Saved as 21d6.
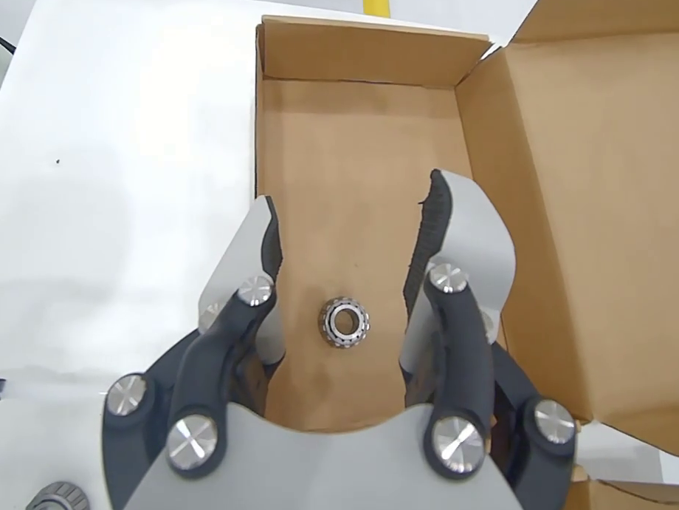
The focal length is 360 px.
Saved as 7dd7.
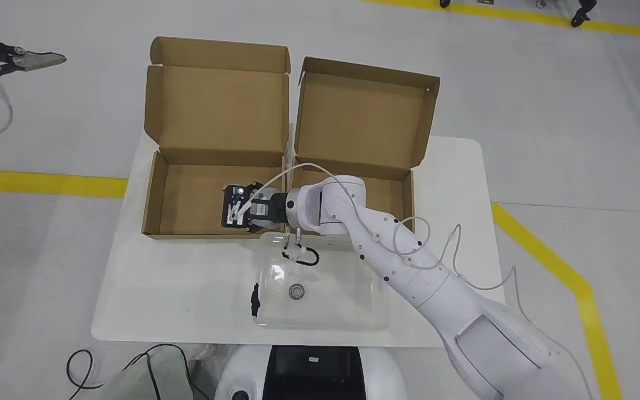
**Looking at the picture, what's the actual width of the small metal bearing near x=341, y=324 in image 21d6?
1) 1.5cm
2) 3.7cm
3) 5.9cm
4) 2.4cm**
2) 3.7cm

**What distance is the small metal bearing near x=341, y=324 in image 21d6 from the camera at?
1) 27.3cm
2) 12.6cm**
1) 27.3cm

